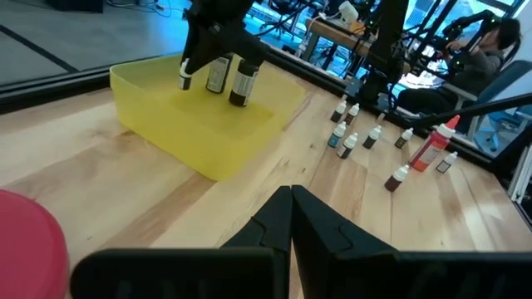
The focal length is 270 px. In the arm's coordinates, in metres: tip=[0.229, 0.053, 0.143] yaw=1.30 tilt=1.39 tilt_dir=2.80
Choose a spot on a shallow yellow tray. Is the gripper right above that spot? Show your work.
Shallow yellow tray: pixel (213, 133)
Where the gripper would land: below the image
Offset right in the image ≈ -0.044 m
Offset up in the image ≈ 0.171 m
Image right, in the arm's axes = (cos(yaw), sin(yaw)) = (cos(1.30), sin(1.30)) = (0.267, 0.964)
Image up, in the arm's axes = (-sin(yaw), cos(yaw)) = (-0.964, 0.267)
Move = offset right · image right + offset up · image up = -0.044 · (0.267, 0.964) + 0.171 · (-0.964, 0.267) = (-0.177, 0.003) m
New position = tip + move = (0.229, 0.053) + (-0.177, 0.003) = (0.052, 0.056) m
Distance to move = √((-0.177)² + 0.003²) = 0.177 m
Lined up (within 0.02 m)? 0.177 ≥ 0.02, so no
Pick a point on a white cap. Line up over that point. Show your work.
White cap: pixel (401, 173)
Where the gripper would land: below the image
Offset right in the image ≈ 0.244 m
Offset up in the image ≈ 0.258 m
Image right, in the arm's axes = (cos(yaw), sin(yaw)) = (cos(1.30), sin(1.30)) = (0.267, 0.964)
Image up, in the arm's axes = (-sin(yaw), cos(yaw)) = (-0.964, 0.267)
Move = offset right · image right + offset up · image up = 0.244 · (0.267, 0.964) + 0.258 · (-0.964, 0.267) = (-0.184, 0.304) m
New position = tip + move = (0.229, 0.053) + (-0.184, 0.304) = (0.045, 0.357) m
Distance to move = √((-0.184)² + 0.304²) = 0.355 m
Lined up to begin with (within 0.02 m)? 0.355 ≥ 0.02, so no
